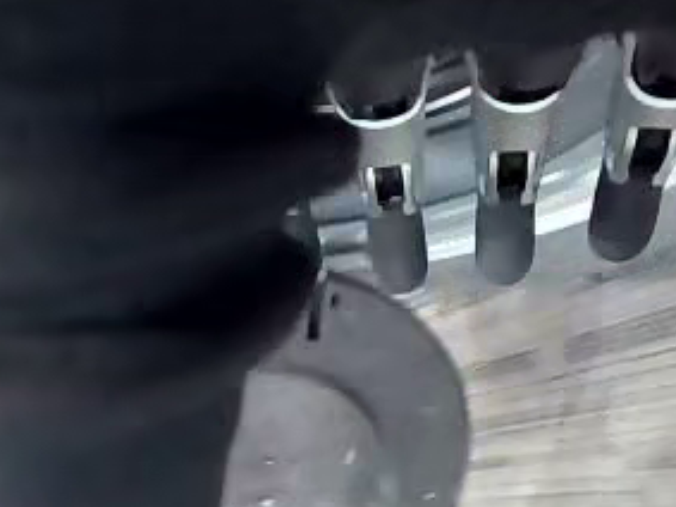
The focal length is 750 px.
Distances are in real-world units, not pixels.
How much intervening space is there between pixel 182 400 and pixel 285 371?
1.378 feet

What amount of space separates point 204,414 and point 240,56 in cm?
3.1

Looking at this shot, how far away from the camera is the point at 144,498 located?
6.8 cm

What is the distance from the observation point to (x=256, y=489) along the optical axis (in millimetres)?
482

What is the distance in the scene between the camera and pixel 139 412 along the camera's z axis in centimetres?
6.3

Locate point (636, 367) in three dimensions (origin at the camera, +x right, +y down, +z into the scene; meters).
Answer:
(0.276, 0.104, 0.677)

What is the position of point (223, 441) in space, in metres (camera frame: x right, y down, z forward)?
(-0.011, 0.019, 0.073)

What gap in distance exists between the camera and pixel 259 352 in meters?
0.069

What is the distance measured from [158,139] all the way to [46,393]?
22mm

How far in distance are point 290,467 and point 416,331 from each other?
0.131 meters

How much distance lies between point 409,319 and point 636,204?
0.369 meters

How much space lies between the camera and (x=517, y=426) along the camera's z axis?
79.6cm

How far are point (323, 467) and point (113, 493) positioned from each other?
0.457 m

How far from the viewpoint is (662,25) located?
0.242 feet

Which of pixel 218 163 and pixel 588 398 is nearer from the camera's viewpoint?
pixel 218 163

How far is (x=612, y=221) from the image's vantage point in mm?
167

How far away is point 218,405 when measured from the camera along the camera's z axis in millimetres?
69

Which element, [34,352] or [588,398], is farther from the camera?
[588,398]

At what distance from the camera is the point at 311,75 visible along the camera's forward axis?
0.063m

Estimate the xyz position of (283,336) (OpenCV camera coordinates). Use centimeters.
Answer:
(-0.5, 0.8, 7.2)
